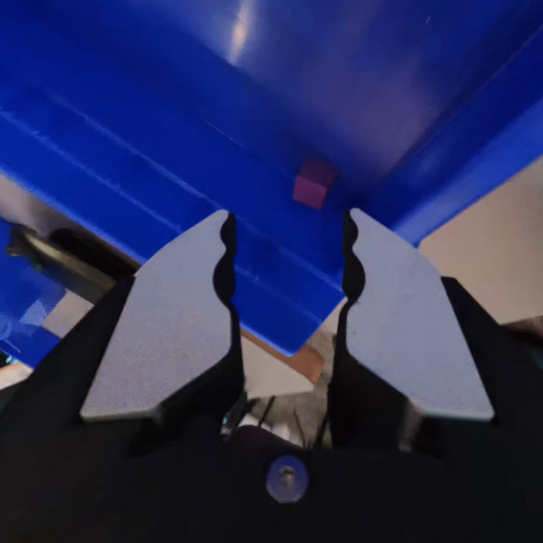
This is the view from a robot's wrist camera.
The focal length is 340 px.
Query: Need the closer of the point at 458,36 and the point at 208,5 to the camera.
Result: The point at 458,36
Query: Would you say the point at 441,221 lies more than 300 mm from where the camera is? Yes or no?
Result: No
Query: I want to know how far the point at 208,5 is from the point at 396,394.
Result: 198 mm
